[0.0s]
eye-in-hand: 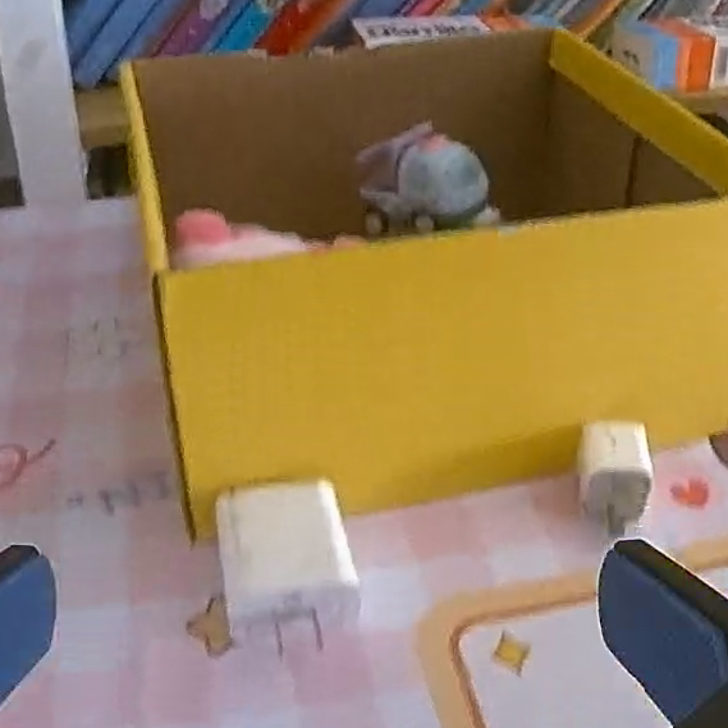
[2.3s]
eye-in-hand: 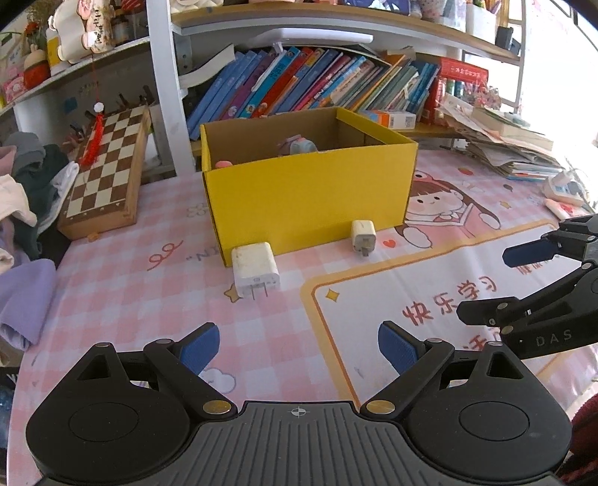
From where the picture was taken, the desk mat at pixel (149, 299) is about 273 millimeters away.
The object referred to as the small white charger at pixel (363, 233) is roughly 43 millimeters long.
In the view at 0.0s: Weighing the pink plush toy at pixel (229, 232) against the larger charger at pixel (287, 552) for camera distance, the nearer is the larger charger.
